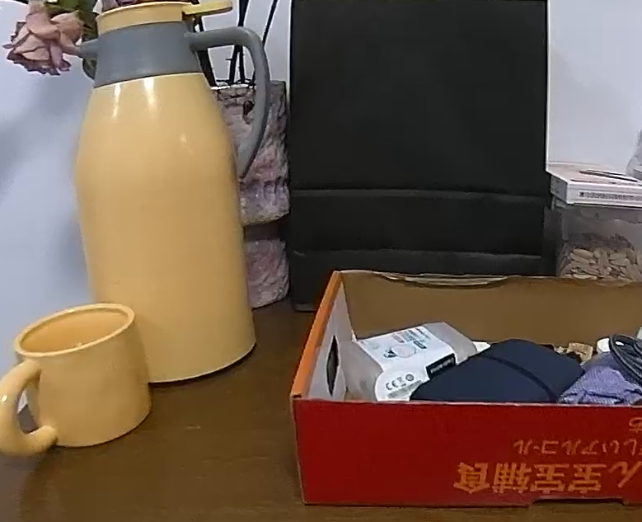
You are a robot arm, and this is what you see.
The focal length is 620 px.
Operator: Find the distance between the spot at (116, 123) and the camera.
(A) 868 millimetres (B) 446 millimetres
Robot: (B)
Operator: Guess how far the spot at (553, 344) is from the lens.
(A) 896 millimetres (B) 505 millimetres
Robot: (B)
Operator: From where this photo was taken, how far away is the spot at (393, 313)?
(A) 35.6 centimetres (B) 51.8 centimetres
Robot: (B)
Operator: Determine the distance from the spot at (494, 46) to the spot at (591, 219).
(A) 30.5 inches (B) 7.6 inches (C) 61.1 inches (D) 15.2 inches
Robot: (B)
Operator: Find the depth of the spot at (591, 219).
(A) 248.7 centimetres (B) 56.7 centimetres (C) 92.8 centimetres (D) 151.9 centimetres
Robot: (B)
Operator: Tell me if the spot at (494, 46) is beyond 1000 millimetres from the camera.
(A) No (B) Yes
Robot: (A)
